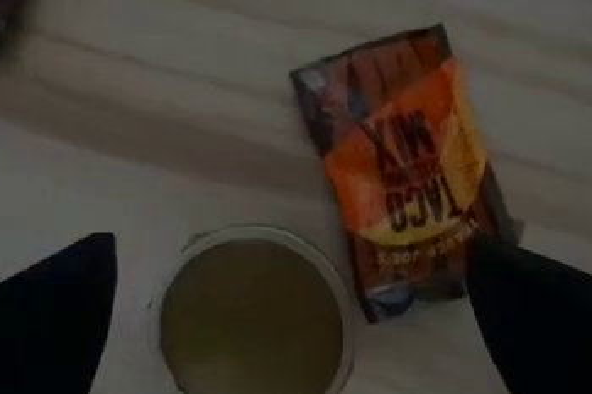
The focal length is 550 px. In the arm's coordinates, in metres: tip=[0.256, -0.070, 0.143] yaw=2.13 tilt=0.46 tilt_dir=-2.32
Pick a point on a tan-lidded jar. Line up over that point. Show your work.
Tan-lidded jar: at (252, 325)
Spot straight below the gripper: (306, 239)
Offset right in the picture ~ -0.015 m
Offset up in the picture ~ -0.024 m
Picture right, in the arm's axes = (cos(yaw), sin(yaw)) = (cos(2.13), sin(2.13)) = (-0.531, 0.848)
Picture up, in the arm's axes = (-sin(yaw), cos(yaw)) = (-0.848, -0.531)
Move = offset right * picture right + offset up * picture up = -0.015 * (-0.531, 0.848) + (-0.024) * (-0.848, -0.531) = (0.028, 0.000) m
Target = tip + move = (0.256, -0.070) + (0.028, 0.000) = (0.284, -0.070) m
Distance to move = sqrt(0.028**2 + 0.000**2) = 0.028 m
Lined up before moving (within 0.02 m)? 0.028 >= 0.02, so no
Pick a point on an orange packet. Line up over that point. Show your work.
Orange packet: at (405, 173)
Spot straight below the gripper: (306, 239)
Offset right in the picture ~ 0.042 m
Offset up in the picture ~ 0.023 m
Picture right, in the arm's axes = (cos(yaw), sin(yaw)) = (cos(2.13), sin(2.13)) = (-0.531, 0.848)
Picture up, in the arm's axes = (-sin(yaw), cos(yaw)) = (-0.848, -0.531)
Move = offset right * picture right + offset up * picture up = 0.042 * (-0.531, 0.848) + 0.023 * (-0.848, -0.531) = (-0.042, 0.023) m
Target = tip + move = (0.256, -0.070) + (-0.042, 0.023) = (0.214, -0.047) m
Distance to move = sqrt((-0.042)**2 + 0.023**2) = 0.048 m
Lined up before moving (within 0.02 m)? 0.048 >= 0.02, so no
